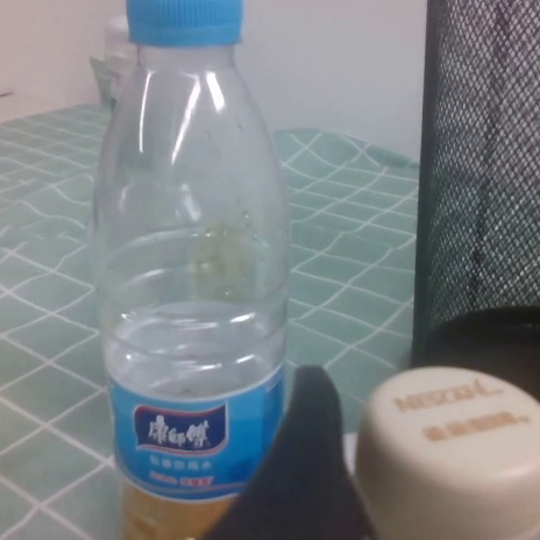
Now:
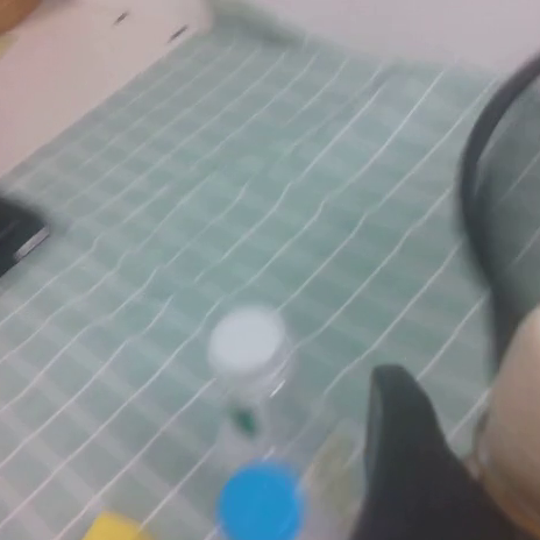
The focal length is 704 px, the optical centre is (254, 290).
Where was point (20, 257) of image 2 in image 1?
out of view
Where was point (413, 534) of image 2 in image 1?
on the gripper
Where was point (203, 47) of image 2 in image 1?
[86, 111]
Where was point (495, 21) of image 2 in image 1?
[373, 83]
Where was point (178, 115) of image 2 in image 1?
[53, 143]
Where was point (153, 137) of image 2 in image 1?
[22, 153]
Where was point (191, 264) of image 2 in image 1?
[52, 228]
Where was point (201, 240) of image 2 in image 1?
[67, 215]
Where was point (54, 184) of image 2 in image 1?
out of view
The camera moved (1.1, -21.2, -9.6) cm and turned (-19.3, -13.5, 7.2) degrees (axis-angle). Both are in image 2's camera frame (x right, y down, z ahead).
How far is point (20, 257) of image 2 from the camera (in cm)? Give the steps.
Match in image 1: out of view, so can't triangulate
Depth by eye ~ 71.7 cm
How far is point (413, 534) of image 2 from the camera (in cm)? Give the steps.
Match in image 1: it moves with the camera, so can't triangulate
Depth by eye ~ 7.5 cm
